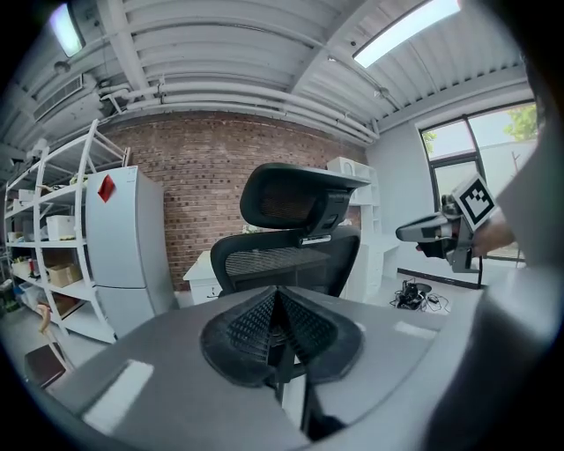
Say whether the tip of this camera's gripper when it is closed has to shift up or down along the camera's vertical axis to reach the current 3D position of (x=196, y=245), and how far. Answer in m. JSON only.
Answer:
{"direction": "down", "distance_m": 0.181}

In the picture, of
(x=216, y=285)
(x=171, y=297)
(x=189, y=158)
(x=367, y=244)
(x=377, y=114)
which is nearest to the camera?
(x=216, y=285)

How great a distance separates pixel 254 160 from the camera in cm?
152.1

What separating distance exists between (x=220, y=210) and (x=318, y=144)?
1.759 m

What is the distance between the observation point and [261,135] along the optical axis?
1.545 metres

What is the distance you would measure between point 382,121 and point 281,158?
2.274 m

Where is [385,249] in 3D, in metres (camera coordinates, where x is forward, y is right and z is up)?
(1.516, 1.441, -0.355)

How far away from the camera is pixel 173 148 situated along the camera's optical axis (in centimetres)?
115.7

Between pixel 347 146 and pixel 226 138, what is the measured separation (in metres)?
2.121

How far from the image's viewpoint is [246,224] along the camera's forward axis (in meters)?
1.501

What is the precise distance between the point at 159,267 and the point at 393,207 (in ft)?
11.028

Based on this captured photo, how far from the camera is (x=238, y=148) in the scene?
1445mm

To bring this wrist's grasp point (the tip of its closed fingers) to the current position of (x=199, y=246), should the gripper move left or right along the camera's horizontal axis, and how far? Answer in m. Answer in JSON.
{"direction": "left", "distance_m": 0.882}

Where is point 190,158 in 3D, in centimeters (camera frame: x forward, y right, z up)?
(124.6, -100.5, 74.4)

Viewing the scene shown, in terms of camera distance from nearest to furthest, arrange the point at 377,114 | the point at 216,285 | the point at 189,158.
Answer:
the point at 216,285
the point at 189,158
the point at 377,114

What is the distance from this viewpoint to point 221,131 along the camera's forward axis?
1.359 m

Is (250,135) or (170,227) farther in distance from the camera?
(250,135)

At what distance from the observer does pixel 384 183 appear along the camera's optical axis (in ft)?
6.732

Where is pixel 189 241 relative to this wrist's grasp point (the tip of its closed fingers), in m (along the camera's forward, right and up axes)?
(1.160, -0.979, -0.142)

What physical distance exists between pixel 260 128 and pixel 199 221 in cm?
141.3

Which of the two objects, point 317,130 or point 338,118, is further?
point 317,130

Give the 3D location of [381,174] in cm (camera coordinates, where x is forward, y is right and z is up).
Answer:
(209.6, 193.6, 93.9)

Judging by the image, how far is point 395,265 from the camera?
1783 millimetres

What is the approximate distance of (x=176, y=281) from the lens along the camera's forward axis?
1197mm

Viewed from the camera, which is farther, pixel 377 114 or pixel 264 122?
pixel 377 114

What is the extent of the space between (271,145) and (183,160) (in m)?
1.094

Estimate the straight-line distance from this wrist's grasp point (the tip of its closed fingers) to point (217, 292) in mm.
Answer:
1004
